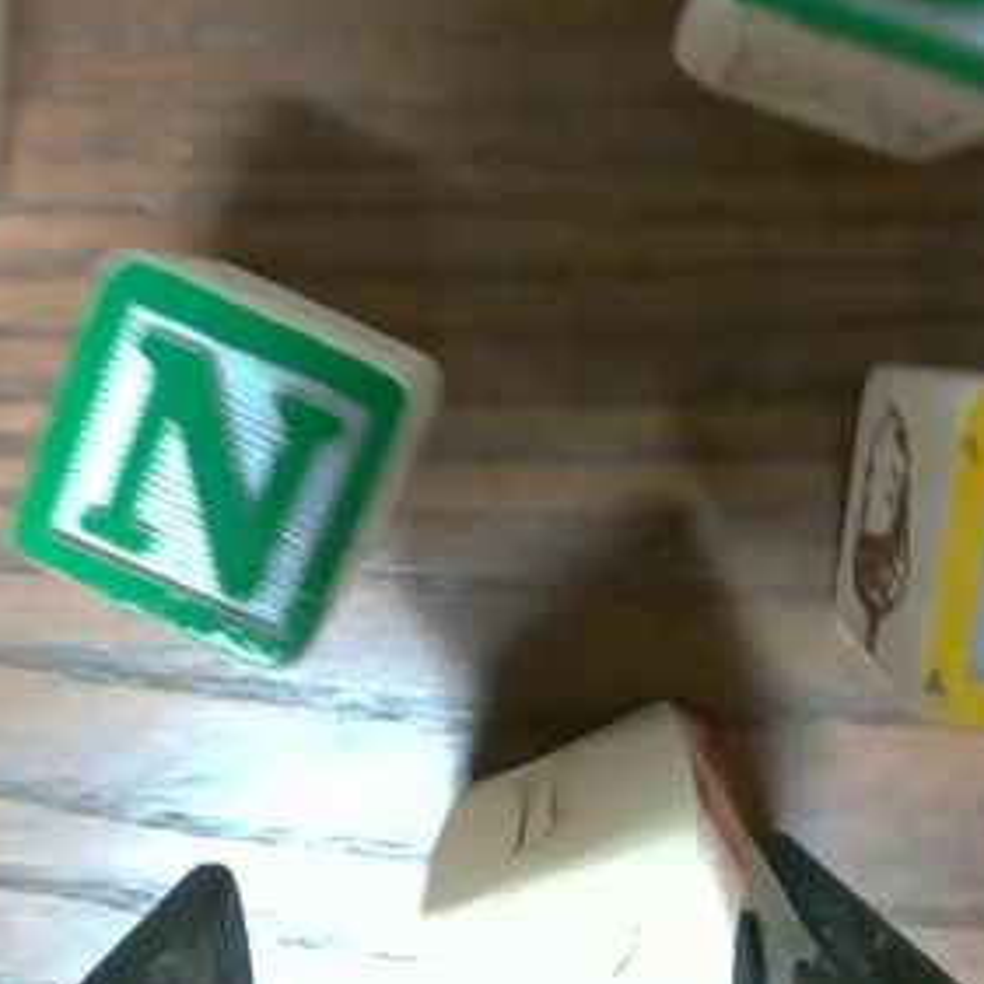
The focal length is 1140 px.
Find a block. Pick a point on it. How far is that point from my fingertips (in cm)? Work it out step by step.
Where the fingertips would meet: at (459, 955), depth: about 9.5 cm
Block: at (243, 407), depth: about 10.0 cm
Forward = object depth - fingertip depth = 10.0 - 9.5 = 0.5 cm
Right of the fingertips: about -1.9 cm
Down from the fingertips: about -4.6 cm
Total distance = sqrt(forward^2 + right^2 + down^2) = sqrt(0.5^2 + (-1.9)^2 + (-4.6)^2) = 5.0 cm
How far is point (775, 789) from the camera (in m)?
0.135
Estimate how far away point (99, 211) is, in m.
0.127
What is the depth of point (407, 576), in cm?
13.3
